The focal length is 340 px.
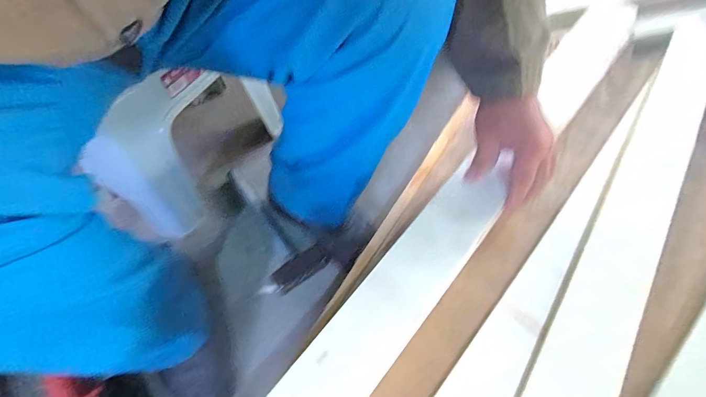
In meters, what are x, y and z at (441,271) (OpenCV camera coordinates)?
(0.098, 0.080, 0.369)

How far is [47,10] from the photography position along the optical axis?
18.6 cm

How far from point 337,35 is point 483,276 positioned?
30.7 centimetres

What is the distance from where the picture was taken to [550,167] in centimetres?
38.1

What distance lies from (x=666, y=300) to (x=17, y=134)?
0.686m

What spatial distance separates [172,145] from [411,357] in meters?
0.461

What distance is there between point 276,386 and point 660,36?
0.779 metres

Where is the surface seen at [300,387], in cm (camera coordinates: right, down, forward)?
(-5.0, 18.0, 31.9)

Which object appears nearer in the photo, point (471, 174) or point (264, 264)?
point (471, 174)

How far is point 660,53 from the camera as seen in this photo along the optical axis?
531 millimetres

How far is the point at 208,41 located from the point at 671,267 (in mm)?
625

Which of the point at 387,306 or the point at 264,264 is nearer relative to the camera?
the point at 387,306

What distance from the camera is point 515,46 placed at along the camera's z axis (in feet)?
1.112

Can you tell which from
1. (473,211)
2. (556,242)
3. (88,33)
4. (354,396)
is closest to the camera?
(88,33)

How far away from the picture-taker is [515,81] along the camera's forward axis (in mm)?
356

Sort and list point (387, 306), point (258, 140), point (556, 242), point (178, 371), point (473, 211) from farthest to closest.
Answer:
point (258, 140) > point (556, 242) > point (178, 371) > point (473, 211) > point (387, 306)

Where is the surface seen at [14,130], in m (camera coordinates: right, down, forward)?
(-0.246, -0.050, 0.244)

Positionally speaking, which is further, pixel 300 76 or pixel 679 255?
pixel 679 255

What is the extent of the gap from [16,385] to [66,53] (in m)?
0.581

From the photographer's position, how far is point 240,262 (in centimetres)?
61.8

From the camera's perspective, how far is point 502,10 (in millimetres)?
320

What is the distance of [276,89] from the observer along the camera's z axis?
716mm

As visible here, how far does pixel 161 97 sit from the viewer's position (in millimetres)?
486
